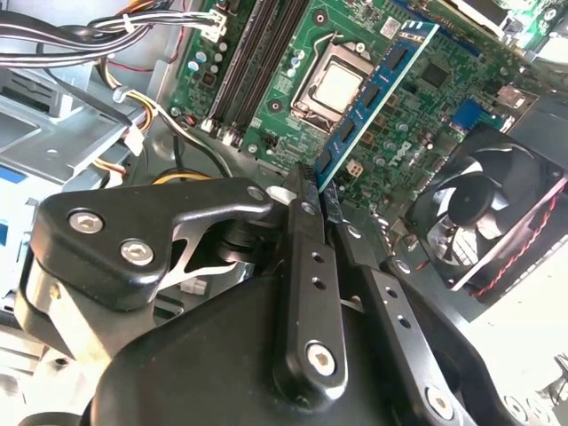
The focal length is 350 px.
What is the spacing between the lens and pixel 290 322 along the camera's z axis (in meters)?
0.071

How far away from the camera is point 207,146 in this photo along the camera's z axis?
0.313m

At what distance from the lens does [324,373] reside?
0.064m

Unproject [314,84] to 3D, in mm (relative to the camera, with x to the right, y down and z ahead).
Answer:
(26, -101, 283)

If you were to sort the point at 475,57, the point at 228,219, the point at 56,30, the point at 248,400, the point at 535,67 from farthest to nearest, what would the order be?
the point at 475,57
the point at 535,67
the point at 56,30
the point at 228,219
the point at 248,400

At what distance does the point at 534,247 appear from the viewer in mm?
192

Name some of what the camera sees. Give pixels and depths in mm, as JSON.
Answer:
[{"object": "black fan", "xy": [483, 213], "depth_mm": 220}, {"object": "motherboard", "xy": [426, 132], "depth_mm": 309}, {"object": "CPU socket", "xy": [334, 84], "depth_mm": 283}]

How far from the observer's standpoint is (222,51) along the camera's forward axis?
0.265 m

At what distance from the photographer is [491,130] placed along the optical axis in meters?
0.242

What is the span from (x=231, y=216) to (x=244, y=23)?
0.211 meters

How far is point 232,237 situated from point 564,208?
0.182 metres

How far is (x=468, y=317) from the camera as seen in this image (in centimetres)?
21.8

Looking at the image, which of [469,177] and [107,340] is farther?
[469,177]

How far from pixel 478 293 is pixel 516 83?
6.74 inches

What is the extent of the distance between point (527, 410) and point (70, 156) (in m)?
0.217

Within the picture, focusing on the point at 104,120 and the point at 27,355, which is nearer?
the point at 104,120

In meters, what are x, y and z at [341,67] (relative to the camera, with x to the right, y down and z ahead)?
(0.046, -0.113, 0.277)

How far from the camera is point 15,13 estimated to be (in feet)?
0.586
